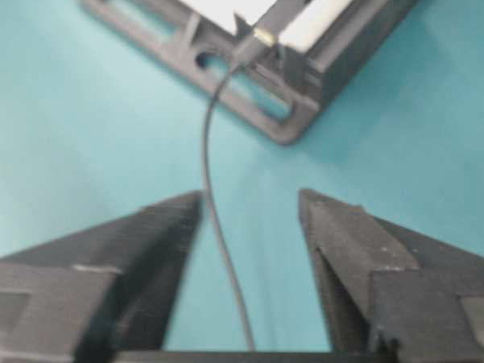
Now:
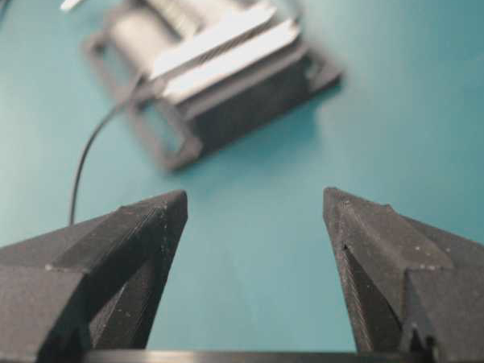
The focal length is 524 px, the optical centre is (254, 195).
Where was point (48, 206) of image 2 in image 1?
[144, 198]
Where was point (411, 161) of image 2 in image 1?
out of view
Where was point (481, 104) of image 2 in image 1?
out of view
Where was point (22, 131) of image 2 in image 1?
[48, 105]
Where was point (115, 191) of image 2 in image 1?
[222, 160]
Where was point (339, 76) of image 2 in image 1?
out of view
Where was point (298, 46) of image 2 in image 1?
out of view
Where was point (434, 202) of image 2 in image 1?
out of view
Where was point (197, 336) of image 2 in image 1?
hidden
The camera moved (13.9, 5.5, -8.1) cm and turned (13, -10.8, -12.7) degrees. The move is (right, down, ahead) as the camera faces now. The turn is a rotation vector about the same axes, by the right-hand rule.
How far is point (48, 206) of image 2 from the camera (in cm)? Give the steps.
Match in image 1: (144, 198)
Lens distortion: small
Corrected for the turn = (144, 198) rotated by (-13, 10.8, 12.7) degrees = (231, 303)
Disparity in x = 231 - 48 = 183 px
Pixels from centre = 231 - 254 = -23 px
Depth = (focal length * move right - pixels from centre * move ahead) / disparity = (524 * 13.9 - (-23) * (-8.1)) / 183 = (7283.6 - 186.3) / 183 = 7097.3 / 183 = 38.8 cm
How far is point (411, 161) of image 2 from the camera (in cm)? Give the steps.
Match in image 1: out of view, so can't triangulate
Depth ≈ 35.6 cm
